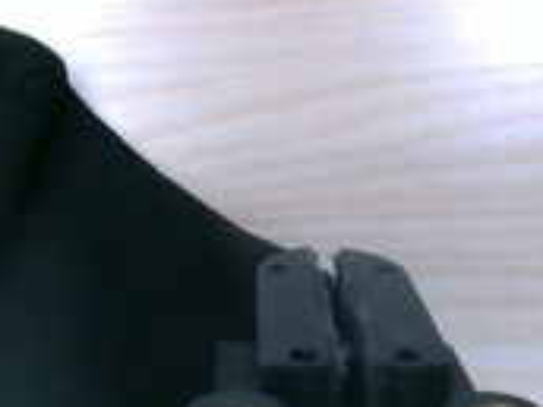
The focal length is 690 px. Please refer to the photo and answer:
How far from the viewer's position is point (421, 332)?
0.281ft

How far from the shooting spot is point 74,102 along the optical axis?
22.1 centimetres

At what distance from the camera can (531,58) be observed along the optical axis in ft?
0.67

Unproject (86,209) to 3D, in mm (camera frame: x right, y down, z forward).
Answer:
(-51, 2, 192)

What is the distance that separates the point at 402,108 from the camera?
0.658 feet

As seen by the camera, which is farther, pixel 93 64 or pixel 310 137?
pixel 93 64

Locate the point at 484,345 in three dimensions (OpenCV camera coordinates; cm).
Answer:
(4.8, 3.2, 15.3)

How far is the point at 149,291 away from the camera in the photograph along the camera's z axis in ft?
0.56

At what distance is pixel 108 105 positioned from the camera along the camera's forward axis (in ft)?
0.74

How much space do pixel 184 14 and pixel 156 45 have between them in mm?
17

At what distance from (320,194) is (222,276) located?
36 millimetres

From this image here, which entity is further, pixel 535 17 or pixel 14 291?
pixel 535 17

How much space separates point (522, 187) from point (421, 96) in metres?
0.04

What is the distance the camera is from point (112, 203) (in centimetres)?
19.2

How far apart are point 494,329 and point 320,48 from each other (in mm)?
109

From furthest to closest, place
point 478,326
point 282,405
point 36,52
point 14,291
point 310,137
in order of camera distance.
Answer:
point 36,52
point 310,137
point 14,291
point 478,326
point 282,405

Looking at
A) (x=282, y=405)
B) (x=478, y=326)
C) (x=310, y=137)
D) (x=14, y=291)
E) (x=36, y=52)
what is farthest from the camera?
(x=36, y=52)

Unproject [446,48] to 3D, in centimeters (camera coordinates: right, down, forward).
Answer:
(5.3, -4.6, 21.2)

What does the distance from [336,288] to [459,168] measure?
8.0 centimetres

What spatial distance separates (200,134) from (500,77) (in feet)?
0.29

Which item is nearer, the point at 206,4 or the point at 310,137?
the point at 310,137

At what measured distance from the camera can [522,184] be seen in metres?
0.18

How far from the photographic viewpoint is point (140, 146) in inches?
8.32
